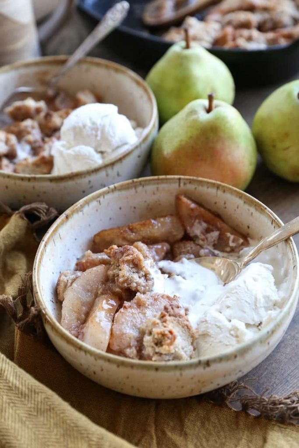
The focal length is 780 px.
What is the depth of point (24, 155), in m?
0.576
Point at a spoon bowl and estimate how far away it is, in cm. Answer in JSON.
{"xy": [220, 267], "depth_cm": 48.6}
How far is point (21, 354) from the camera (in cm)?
45.8
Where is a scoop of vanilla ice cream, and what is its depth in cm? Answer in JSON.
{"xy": [220, 301], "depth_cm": 45.3}
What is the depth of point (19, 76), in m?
0.635
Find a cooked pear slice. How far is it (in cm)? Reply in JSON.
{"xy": [141, 233], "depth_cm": 50.3}
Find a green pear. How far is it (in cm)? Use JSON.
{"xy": [206, 144], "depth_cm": 53.3}
